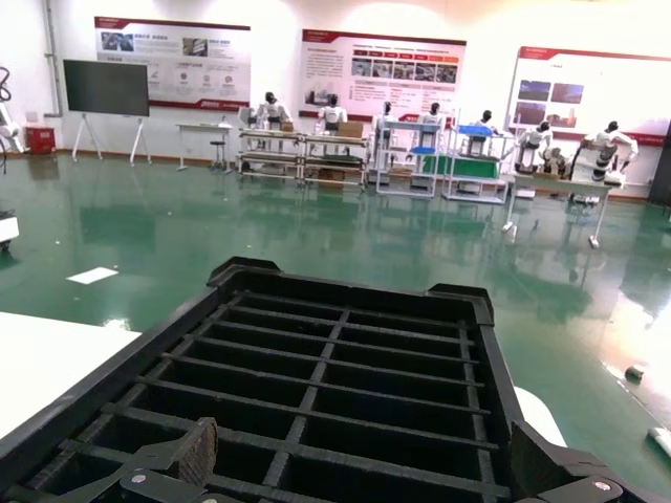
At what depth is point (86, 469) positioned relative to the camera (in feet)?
0.91

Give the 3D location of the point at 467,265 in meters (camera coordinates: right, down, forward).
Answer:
(1.121, 0.100, 3.558)

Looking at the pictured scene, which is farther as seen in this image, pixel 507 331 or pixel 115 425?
pixel 507 331

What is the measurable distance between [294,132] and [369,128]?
1212mm

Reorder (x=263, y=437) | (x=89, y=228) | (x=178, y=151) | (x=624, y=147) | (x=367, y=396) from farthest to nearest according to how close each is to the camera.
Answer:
(x=178, y=151), (x=624, y=147), (x=89, y=228), (x=367, y=396), (x=263, y=437)

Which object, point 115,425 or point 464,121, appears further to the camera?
point 464,121

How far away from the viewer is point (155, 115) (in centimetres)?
660.2

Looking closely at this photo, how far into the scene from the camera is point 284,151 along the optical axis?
6175 mm

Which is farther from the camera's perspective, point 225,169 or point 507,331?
point 225,169

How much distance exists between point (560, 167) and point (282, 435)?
5348 millimetres

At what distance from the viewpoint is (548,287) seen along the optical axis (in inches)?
126.68

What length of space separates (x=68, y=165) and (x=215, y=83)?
8.412ft

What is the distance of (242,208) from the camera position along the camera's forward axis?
4770 mm

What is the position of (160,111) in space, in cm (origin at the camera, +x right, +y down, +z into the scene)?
(-284.9, -229.9, 657.6)

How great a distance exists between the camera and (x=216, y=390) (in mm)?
386

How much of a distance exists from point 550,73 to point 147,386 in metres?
7.12

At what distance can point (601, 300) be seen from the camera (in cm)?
304.2

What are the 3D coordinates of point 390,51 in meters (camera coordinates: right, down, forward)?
(0.802, -3.071, 6.198)

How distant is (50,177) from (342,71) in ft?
14.46

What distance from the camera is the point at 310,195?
5669 mm

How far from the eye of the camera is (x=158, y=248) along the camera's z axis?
3.30 m

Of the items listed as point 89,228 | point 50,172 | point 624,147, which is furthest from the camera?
point 50,172

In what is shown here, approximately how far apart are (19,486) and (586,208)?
7245 mm
